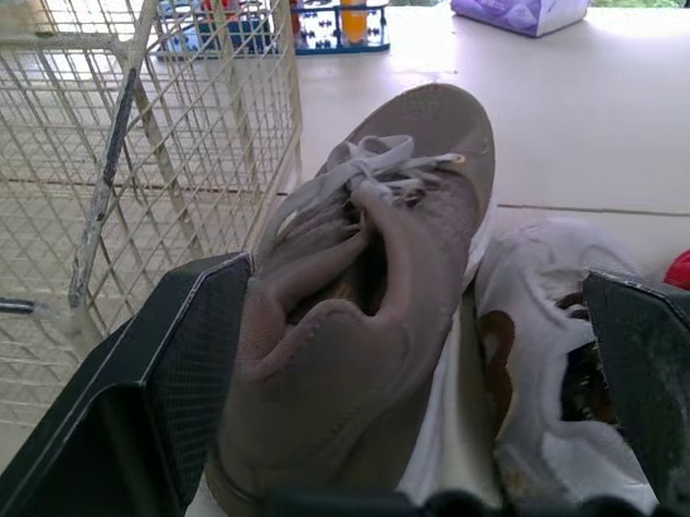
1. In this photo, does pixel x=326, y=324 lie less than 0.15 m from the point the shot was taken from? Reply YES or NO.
YES
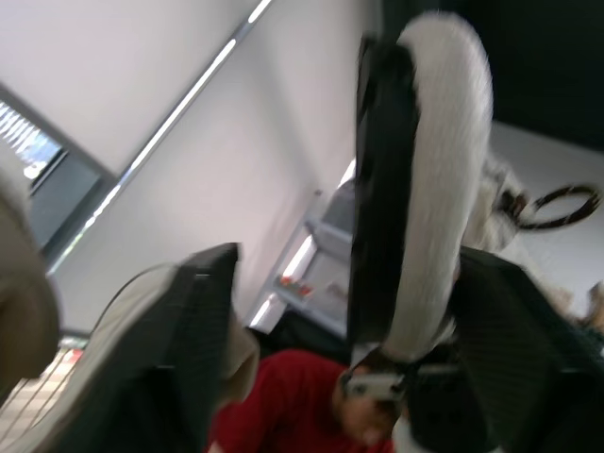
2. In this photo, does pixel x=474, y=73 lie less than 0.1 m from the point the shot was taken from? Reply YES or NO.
YES
